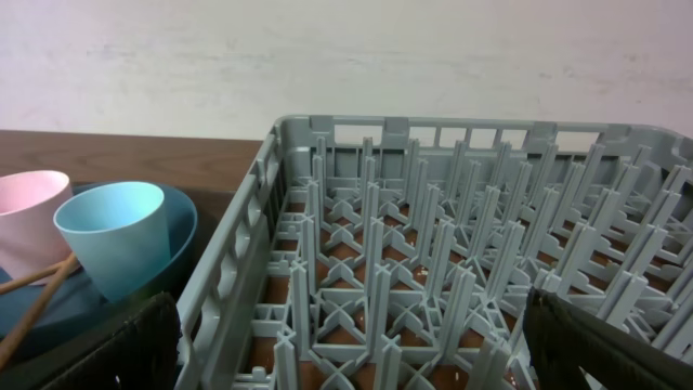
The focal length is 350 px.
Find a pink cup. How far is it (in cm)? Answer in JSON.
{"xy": [35, 191], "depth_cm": 30.9}
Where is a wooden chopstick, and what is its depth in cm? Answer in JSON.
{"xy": [49, 272], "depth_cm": 28.9}
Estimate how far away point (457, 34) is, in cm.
50.5
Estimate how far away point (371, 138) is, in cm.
43.0
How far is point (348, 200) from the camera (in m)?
0.426
